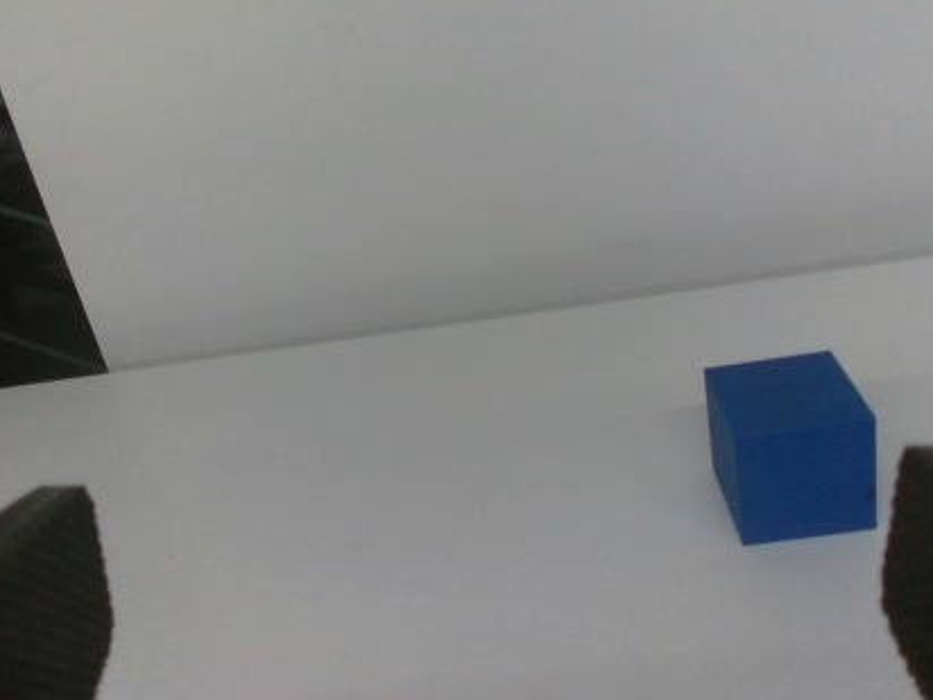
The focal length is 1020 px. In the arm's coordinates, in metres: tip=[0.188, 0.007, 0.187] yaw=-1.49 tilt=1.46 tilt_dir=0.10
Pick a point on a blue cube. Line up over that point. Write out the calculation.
Blue cube: at (791, 442)
Spot straight below the gripper: below the image
Offset right in the image ~ 0.099 m
Offset up in the image ~ 0.212 m
Image right, in the arm's axes = (cos(yaw), sin(yaw)) = (cos(-1.49), sin(-1.49)) = (0.081, -0.997)
Image up, in the arm's axes = (-sin(yaw), cos(yaw)) = (0.997, 0.081)
Move = offset right * image right + offset up * image up = 0.099 * (0.081, -0.997) + 0.212 * (0.997, 0.081) = (0.219, -0.082) m
New position = tip + move = (0.188, 0.007) + (0.219, -0.082) = (0.407, -0.075) m
Length of the move = sqrt(0.219**2 + (-0.082)**2) = 0.234 m
Lined up to begin with (within 0.02 m)? 0.234 >= 0.02, so no
